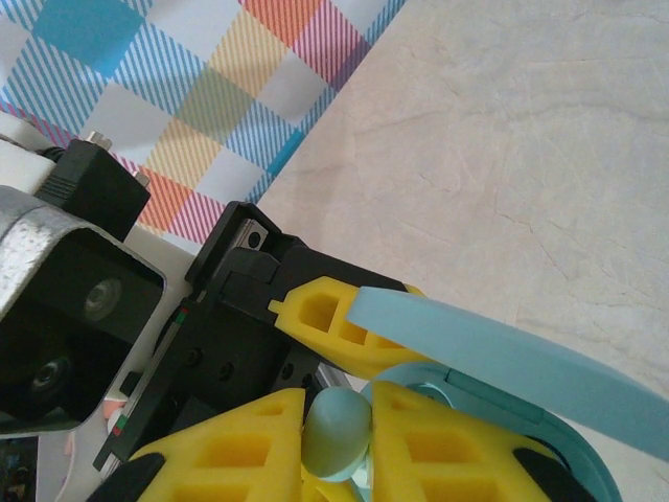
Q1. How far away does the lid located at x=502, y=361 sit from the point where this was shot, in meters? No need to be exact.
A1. 0.06 meters

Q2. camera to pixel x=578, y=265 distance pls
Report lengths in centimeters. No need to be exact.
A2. 32 centimeters

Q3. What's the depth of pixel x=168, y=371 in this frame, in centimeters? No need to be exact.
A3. 12 centimeters

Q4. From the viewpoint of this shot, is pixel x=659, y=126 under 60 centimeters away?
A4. yes

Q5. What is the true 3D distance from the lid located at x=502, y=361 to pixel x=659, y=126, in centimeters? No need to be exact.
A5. 36 centimeters

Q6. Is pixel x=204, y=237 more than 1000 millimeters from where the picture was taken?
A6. no

